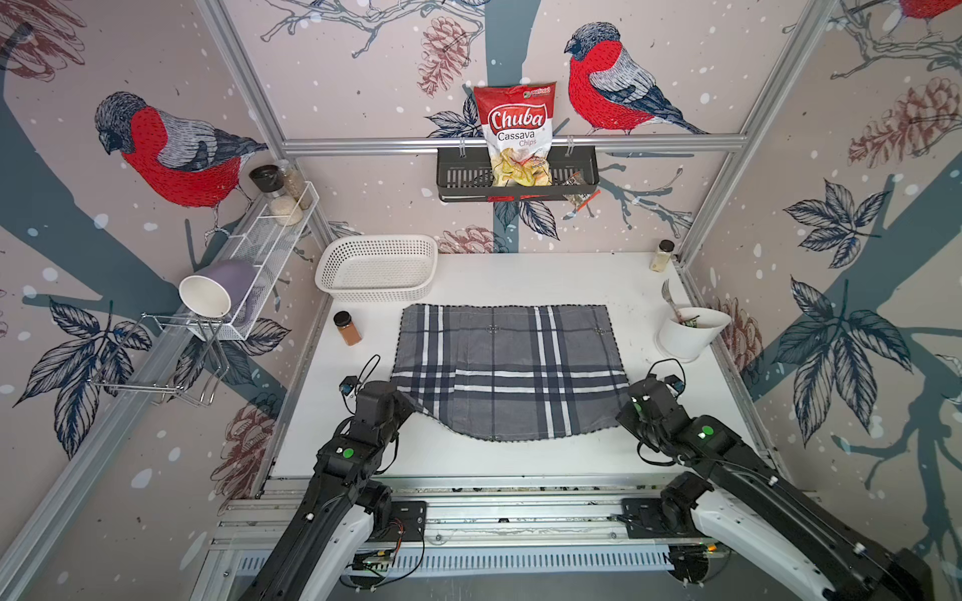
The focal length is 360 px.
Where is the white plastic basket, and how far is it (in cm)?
(353, 268), 122.1 cm
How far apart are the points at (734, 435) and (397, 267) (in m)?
0.994
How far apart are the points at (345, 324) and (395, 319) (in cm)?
15.6
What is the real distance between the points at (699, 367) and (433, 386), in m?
0.709
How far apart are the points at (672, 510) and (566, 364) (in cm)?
40.5
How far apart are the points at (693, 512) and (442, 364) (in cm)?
62.9
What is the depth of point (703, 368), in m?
0.973
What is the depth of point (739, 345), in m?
1.010
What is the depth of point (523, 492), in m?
0.808
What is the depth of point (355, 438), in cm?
61.2
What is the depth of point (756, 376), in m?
0.949
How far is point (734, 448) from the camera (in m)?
0.540
